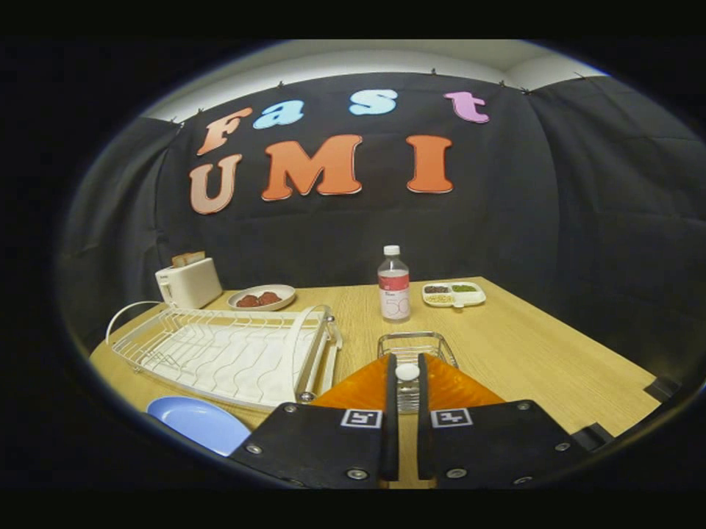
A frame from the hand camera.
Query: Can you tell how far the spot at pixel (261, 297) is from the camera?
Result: The spot at pixel (261, 297) sits about 64.2 cm away.
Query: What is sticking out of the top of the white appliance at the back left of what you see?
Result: Slices of what looks like toasted bread are sticking out of the top of it.
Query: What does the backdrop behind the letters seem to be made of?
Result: It seems to be made of fabric, hung up like a curtain.
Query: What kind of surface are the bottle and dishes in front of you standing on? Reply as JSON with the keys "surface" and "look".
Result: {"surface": "table", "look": "light wood grain"}
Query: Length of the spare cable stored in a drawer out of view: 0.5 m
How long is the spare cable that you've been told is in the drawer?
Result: The spare cable is 0.5 m long.
